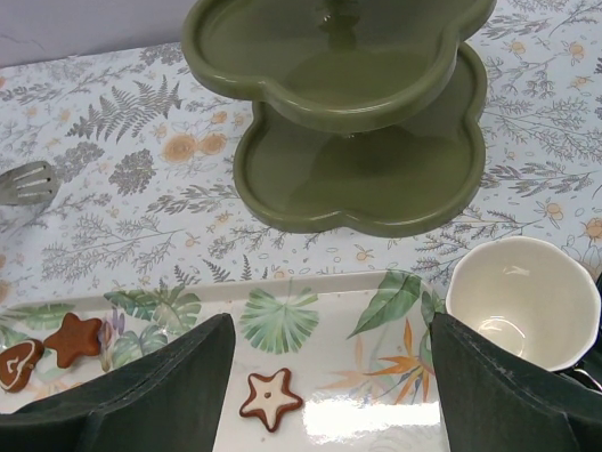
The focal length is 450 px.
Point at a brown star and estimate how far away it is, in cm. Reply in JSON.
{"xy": [75, 340], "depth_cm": 40.5}
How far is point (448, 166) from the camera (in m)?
0.424
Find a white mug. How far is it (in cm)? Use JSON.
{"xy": [521, 292], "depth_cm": 28.0}
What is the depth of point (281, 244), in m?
0.431
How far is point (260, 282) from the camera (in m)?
0.403
